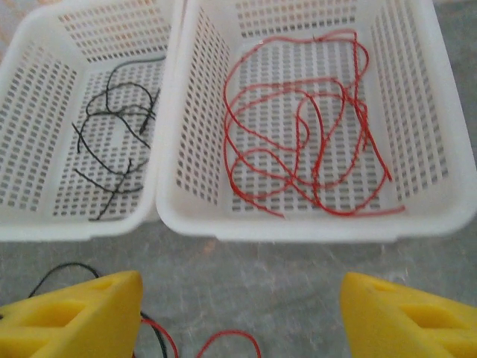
Operator: Operator question: is the white basket near (416,117) to the gripper's left in this view?
Robot: no
Operator: How far in front of the tool tip does the white basket near (416,117) sit along the approach axis, ignoring sideways offset, in inches? Number only.
Robot: 8.3
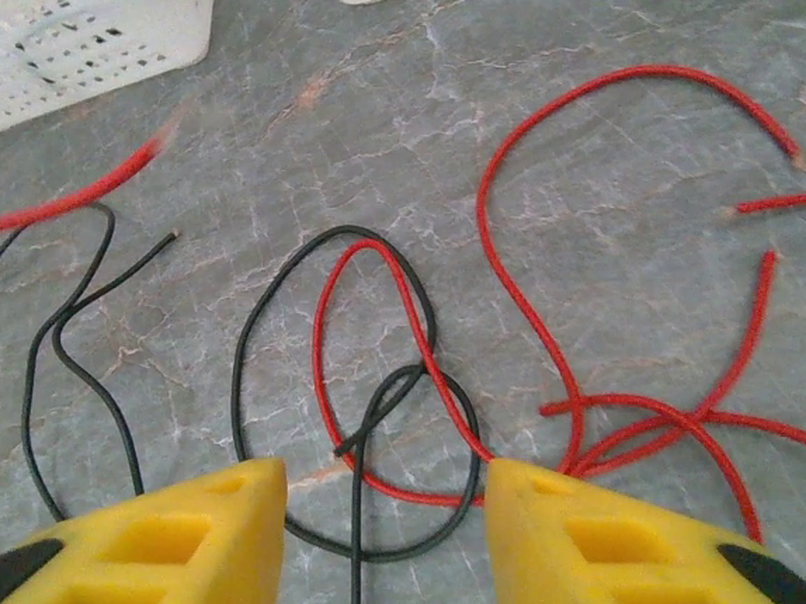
Operator: Operator question: is the white basket near (41,30) to the gripper's left in this view?
Robot: yes
Operator: How far in front of the tool tip does the white basket near (41,30) sit along the approach axis, ignoring sideways offset, in inches? Number only.
Robot: 7.6
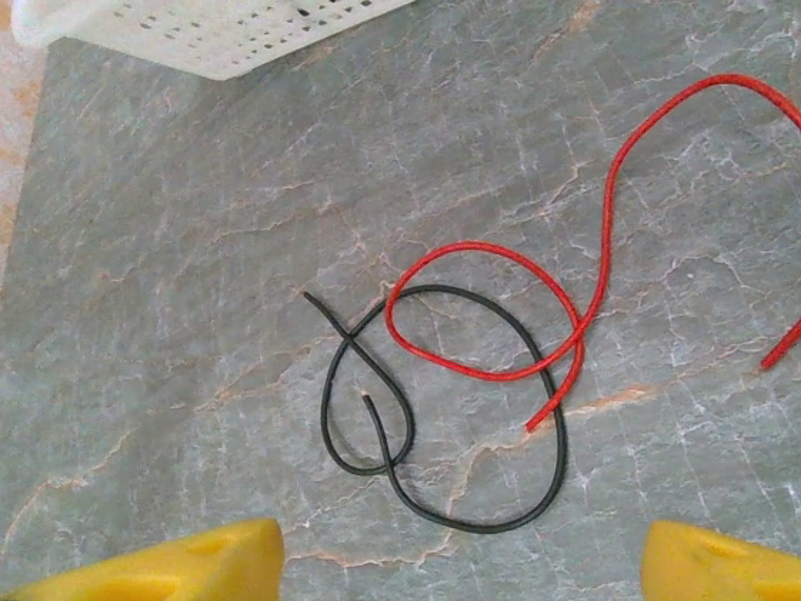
Operator: Operator question: is the white basket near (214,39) to the gripper's left in this view?
Robot: yes
Operator: How far in front of the tool tip does the white basket sit along the approach axis, ignoring sideways offset, in inches? Number only.
Robot: 11.0
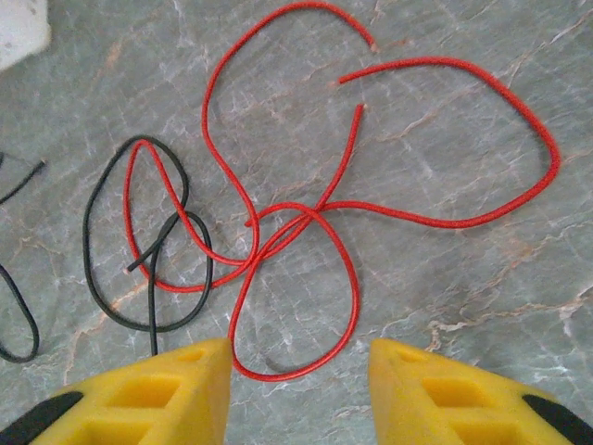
Operator: Operator question: is the white basket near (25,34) to the gripper's left in this view?
Robot: yes
Operator: How far in front of the tool tip does the white basket sit along the approach axis, ignoring sideways offset, in inches? Number only.
Robot: 9.3
